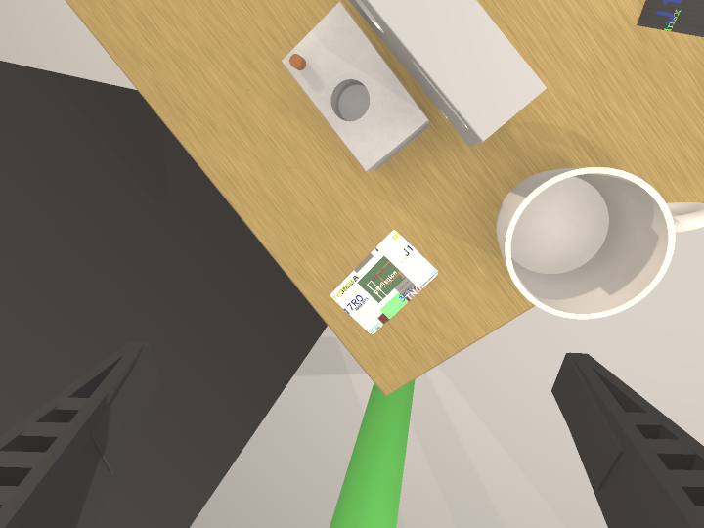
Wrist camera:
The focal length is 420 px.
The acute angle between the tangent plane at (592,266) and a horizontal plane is 86°.
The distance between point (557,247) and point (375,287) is 0.15 metres.
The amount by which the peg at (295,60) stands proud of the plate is 0.01 metres.
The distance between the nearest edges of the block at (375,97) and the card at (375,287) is 0.05 metres.
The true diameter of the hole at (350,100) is 0.03 metres.
